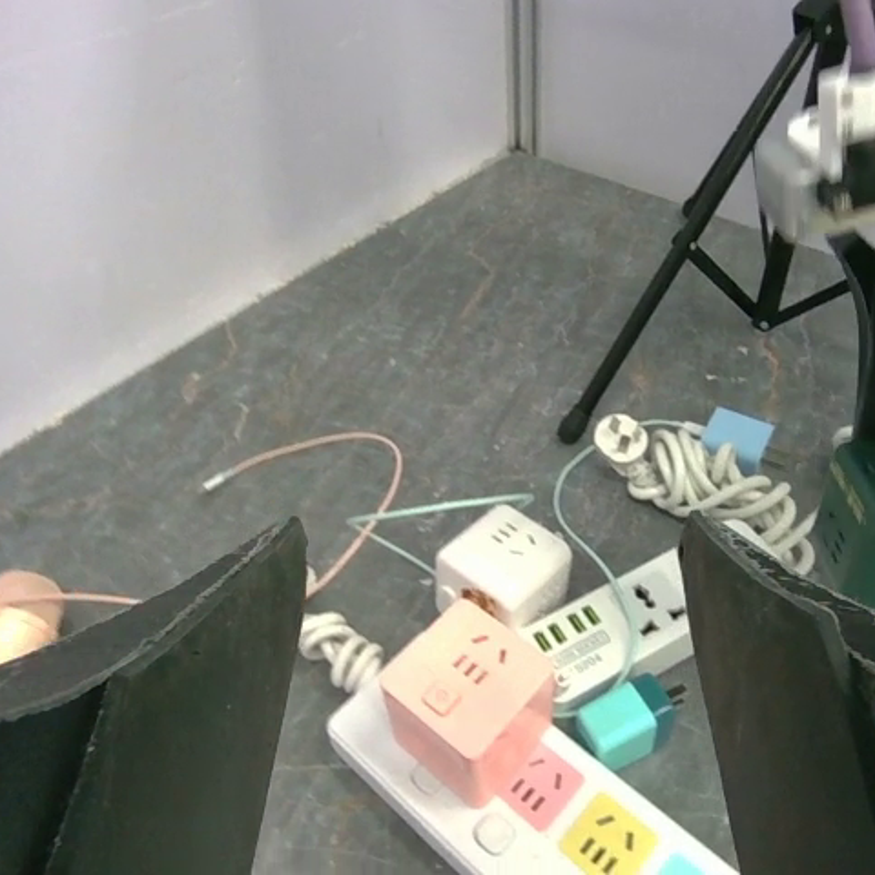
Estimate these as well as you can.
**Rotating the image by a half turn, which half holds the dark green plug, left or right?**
left

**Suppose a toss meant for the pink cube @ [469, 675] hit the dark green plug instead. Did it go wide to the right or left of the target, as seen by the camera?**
right

